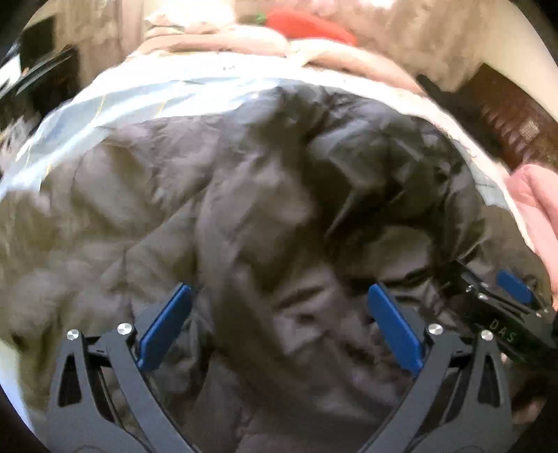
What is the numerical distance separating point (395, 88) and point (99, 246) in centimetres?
104.5

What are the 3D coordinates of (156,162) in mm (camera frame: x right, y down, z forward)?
(-107, -53, 161)

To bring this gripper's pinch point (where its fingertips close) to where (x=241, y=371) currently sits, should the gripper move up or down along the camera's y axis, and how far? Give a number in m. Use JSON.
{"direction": "down", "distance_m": 0.044}

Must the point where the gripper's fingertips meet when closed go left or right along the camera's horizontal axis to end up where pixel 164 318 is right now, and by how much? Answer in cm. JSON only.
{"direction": "left", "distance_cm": 4.6}

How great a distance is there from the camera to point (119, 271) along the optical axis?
0.10 metres

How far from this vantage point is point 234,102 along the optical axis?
12.00 inches

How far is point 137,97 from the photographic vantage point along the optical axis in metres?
0.28

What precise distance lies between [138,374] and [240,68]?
0.61 meters

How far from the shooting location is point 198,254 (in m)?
0.12

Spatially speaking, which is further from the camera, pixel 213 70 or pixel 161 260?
pixel 213 70

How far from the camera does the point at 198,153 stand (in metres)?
0.18

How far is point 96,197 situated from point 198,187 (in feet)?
0.29

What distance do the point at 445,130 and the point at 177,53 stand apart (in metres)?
1.04

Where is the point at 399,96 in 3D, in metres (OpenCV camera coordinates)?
(0.472, -0.497, 0.637)

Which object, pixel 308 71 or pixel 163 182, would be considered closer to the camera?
pixel 163 182

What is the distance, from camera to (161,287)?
0.10 m

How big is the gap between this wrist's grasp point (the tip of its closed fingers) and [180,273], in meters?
0.06

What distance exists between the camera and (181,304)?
0.09 metres

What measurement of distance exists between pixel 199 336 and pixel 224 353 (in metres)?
0.02

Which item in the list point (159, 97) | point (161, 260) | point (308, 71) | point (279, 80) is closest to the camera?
point (161, 260)

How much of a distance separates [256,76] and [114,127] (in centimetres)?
32.3

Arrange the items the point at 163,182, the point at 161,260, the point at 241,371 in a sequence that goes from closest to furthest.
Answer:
the point at 241,371
the point at 161,260
the point at 163,182

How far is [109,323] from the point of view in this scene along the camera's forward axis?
3.14 inches

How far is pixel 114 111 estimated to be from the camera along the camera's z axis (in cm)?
25.2

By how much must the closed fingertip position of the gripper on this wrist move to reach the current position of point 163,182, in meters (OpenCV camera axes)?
(-0.091, -0.066, 0.019)

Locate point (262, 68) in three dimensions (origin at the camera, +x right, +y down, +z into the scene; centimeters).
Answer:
(-4.7, -42.9, 48.6)

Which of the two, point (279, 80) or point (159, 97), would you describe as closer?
point (159, 97)
